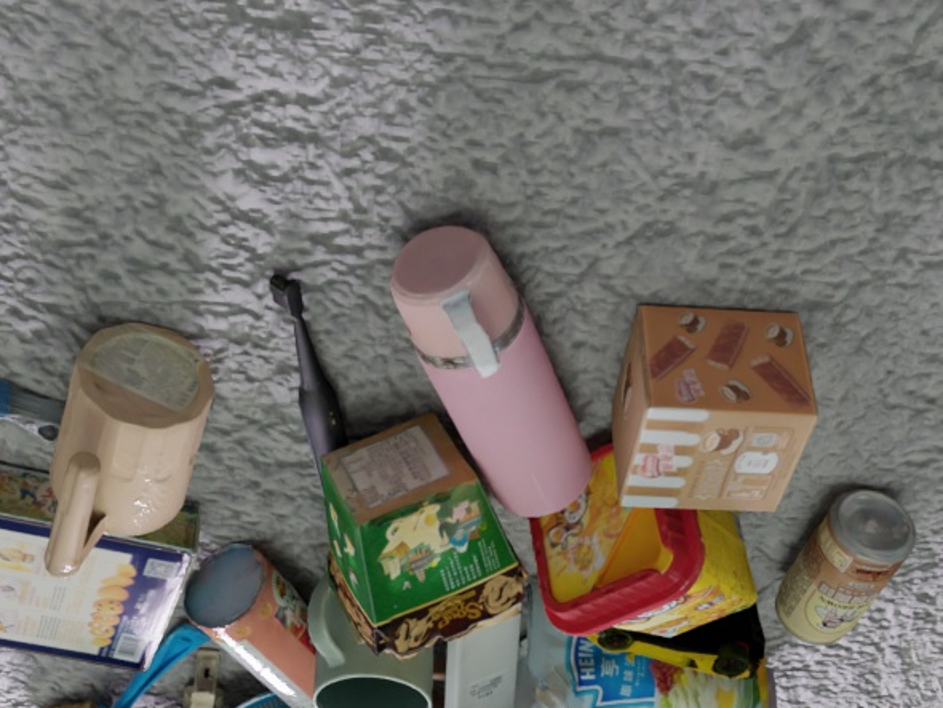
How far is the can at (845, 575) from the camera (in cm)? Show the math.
Edges: (892, 497), (792, 636)
True span parallel to the image plane ≈ 11.5 cm
Span in pixels = √((892 - 792)² + (636 - 497)²) = 171 px
Focal length ≈ 1470 px
Distance = focal length × true span / span in pixels = 1470 × 11.5 / 171 = 98.9 cm
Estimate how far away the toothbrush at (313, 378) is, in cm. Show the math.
Edges: (283, 272), (332, 451)
True span parallel to the image plane ≈ 11.2 cm
Span in pixels = √((332 - 283)² + (451 - 272)²) = 186 px
Distance = focal length × true span / span in pixels = 1470 × 11.2 / 186 = 88.5 cm
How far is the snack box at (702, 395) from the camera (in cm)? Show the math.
Edges: (713, 307), (713, 509)
True span parallel to the image plane ≈ 11.6 cm
Span in pixels = 509 - 307 = 202 px
Distance = focal length × true span / span in pixels = 1470 × 11.6 / 202 = 84.4 cm
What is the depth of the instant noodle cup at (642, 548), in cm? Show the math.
Edges: (532, 546), (745, 546)
True span parallel to the image plane ≈ 13.6 cm
Span in pixels = 745 - 532 = 213 px
Distance = focal length × true span / span in pixels = 1470 × 13.6 / 213 = 93.9 cm
